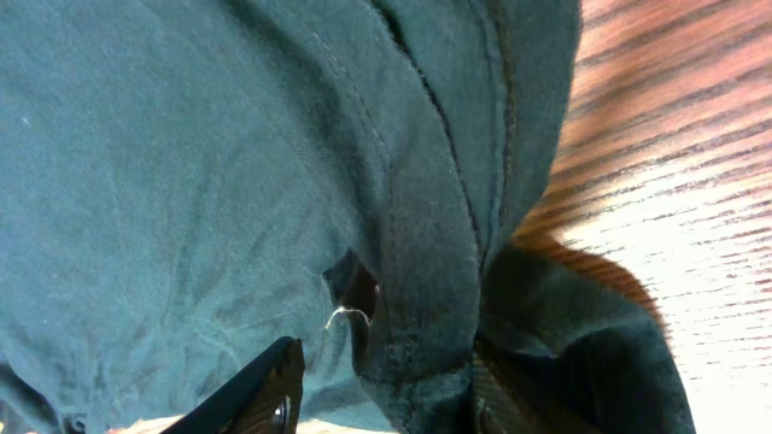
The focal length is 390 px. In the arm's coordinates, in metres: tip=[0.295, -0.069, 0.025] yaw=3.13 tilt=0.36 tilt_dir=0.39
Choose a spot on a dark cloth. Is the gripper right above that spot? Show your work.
Dark cloth: at (258, 146)
Spot straight below the gripper: (417, 275)
Error right in the image ~ -0.048 m
Error up in the image ~ 0.036 m
Image right, in the arm's axes = (cos(yaw), sin(yaw)) = (cos(3.13), sin(3.13)) = (-1.000, 0.012)
Image up, in the arm's axes = (-sin(yaw), cos(yaw)) = (-0.012, -1.000)
Move = error right * image right + error up * image up = -0.048 * (-1.000, 0.012) + 0.036 * (-0.012, -1.000) = (0.048, -0.037) m
Target = tip + move = (0.295, -0.069) + (0.048, -0.037) = (0.343, -0.106) m
Length of the move = sqrt(0.048**2 + (-0.037)**2) = 0.061 m
Lined up (within 0.02 m)? 0.061 >= 0.02, so no
